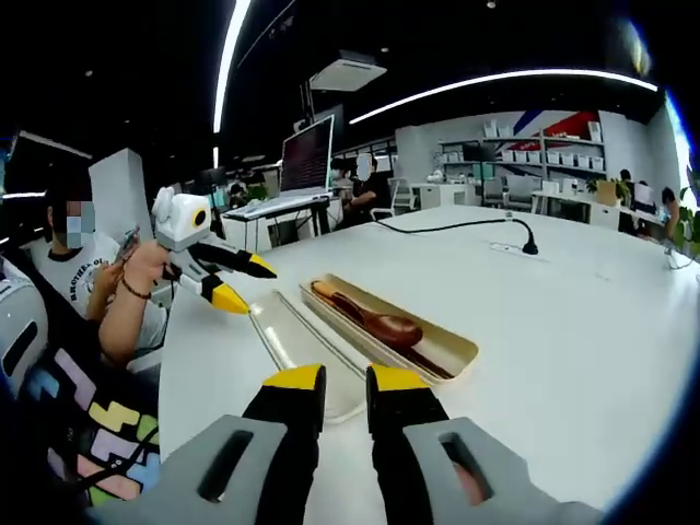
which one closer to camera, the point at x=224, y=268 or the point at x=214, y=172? the point at x=224, y=268
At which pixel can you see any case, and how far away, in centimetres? x=461, y=351, 16 cm
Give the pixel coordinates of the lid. x=301, y=350
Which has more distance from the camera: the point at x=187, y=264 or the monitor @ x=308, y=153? the monitor @ x=308, y=153
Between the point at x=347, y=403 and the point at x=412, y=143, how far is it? 595 cm
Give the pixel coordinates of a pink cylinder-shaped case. This image doesn't seem to have a pink cylinder-shaped case in it.
